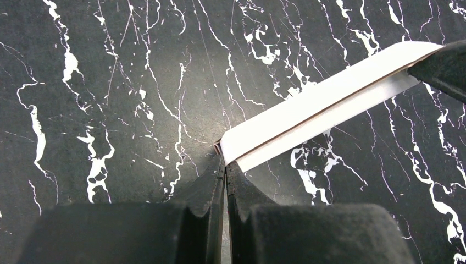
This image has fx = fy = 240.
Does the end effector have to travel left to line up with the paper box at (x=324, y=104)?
No
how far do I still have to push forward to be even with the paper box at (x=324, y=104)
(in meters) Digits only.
0.026
